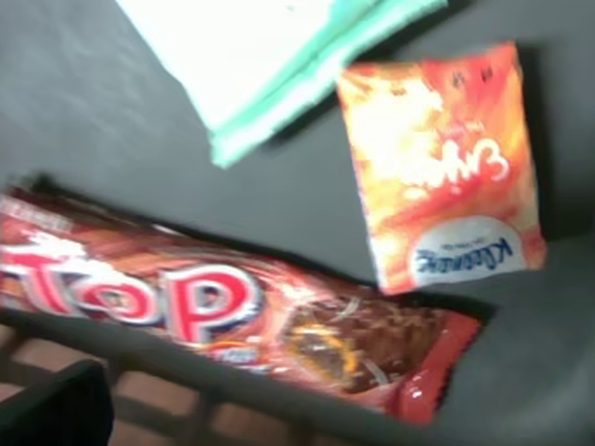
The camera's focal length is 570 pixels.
To be aimed dead at the packet @ x=432, y=113, I should move in my camera view up.
